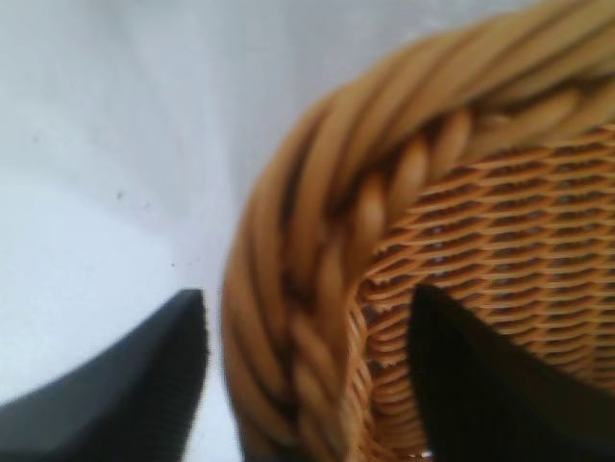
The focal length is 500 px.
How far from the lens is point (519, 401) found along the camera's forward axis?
68 mm

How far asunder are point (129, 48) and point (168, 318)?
6.6 centimetres

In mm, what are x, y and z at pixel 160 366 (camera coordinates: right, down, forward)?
(-28, 27, 90)

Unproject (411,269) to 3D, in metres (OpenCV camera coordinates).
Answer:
(0.031, 0.016, 0.158)

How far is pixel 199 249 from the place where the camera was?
0.143m

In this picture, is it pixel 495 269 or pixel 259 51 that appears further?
pixel 495 269

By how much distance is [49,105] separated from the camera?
12.2cm

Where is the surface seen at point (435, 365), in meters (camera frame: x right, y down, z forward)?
(0.025, 0.031, 0.104)

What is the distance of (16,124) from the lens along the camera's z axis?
12.1 centimetres

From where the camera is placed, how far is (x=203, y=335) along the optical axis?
118 mm

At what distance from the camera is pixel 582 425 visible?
0.195 feet

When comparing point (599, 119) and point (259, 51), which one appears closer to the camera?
point (259, 51)

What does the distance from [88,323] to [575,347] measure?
0.167 m

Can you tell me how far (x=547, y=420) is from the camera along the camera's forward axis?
0.203 ft

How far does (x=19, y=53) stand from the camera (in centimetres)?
11.6

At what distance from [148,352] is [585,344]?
163 millimetres

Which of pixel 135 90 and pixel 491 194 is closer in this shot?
pixel 135 90

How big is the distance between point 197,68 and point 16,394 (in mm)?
108

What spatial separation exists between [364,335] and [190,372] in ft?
0.231

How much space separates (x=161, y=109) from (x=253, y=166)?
28mm

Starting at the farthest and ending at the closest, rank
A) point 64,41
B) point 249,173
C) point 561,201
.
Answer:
point 561,201
point 249,173
point 64,41

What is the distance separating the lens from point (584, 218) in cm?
16.4

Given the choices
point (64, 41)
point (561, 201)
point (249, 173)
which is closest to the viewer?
point (64, 41)
